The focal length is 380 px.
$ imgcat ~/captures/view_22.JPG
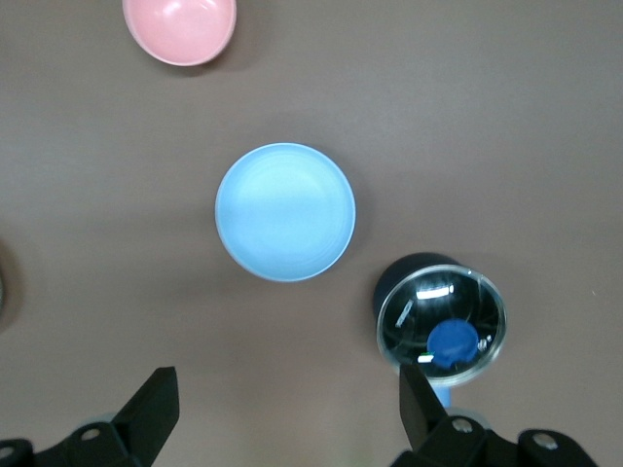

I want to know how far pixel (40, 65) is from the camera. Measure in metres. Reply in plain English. Somewhere near 0.531 m.
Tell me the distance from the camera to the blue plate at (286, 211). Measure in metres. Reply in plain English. It's about 0.557 m away.
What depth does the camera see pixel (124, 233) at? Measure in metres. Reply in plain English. That's 0.574 m.
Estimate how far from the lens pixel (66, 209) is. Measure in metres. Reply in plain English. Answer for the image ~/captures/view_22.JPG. 0.570 m from the camera.
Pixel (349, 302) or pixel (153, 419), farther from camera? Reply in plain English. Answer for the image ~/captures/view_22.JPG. Pixel (349, 302) is more distant.
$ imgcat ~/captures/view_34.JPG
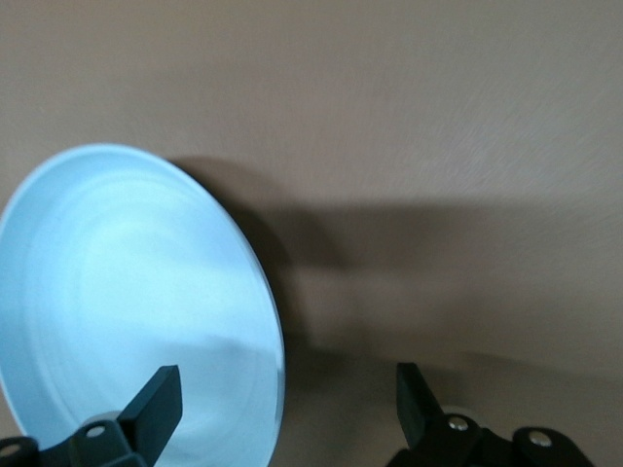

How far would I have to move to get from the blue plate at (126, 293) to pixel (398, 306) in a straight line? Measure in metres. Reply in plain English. roughly 0.155 m
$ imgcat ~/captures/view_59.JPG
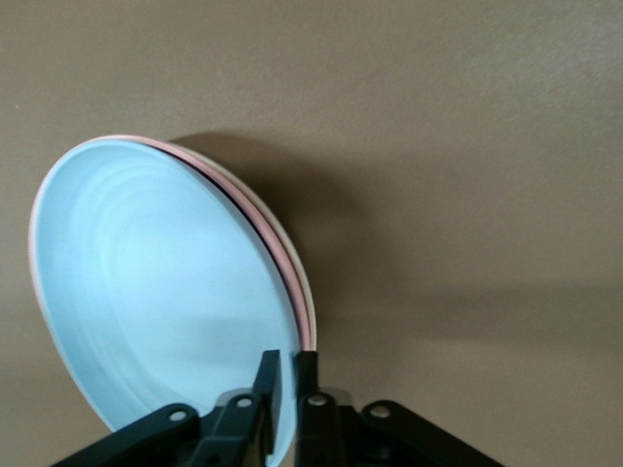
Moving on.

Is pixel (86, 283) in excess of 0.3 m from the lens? No
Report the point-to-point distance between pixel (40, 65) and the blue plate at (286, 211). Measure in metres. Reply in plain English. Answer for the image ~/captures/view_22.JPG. They're about 0.406 m apart.
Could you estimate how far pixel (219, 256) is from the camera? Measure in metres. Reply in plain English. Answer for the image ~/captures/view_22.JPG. Looks like 0.576 m.
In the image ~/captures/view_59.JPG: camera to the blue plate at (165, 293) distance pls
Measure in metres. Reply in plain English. Roughly 0.193 m.
